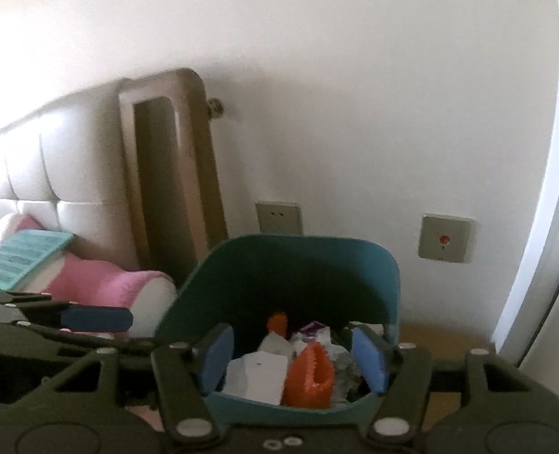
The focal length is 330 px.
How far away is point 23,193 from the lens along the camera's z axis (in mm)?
644

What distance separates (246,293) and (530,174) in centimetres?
42.0

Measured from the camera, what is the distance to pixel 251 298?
42.0 centimetres

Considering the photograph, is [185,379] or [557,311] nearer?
[185,379]

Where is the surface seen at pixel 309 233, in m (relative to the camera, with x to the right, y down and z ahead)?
(0.050, 0.010, 0.548)

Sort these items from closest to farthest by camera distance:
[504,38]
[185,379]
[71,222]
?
[185,379]
[504,38]
[71,222]

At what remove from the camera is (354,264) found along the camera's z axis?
1.248ft

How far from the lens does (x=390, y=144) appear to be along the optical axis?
428mm

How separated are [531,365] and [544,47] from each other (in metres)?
0.471

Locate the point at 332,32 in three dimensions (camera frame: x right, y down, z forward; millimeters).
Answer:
(66, -254, 378)

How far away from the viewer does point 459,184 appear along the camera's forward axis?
0.417 meters

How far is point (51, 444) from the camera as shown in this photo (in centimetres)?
4.0

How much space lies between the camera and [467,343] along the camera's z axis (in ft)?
1.716

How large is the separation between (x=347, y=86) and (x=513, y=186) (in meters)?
0.267

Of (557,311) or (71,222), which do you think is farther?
(71,222)

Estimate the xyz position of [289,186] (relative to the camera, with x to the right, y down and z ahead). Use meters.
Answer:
(0.015, -0.063, 0.519)

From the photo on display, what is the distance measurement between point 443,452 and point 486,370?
42 millimetres

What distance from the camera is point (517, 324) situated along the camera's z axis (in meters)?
0.424

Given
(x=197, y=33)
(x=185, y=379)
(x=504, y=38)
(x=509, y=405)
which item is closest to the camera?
(x=509, y=405)

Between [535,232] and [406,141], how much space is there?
0.234 m

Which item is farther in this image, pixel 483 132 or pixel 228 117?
pixel 228 117

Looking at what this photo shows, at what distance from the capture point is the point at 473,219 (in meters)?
0.431

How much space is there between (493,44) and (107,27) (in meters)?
0.607
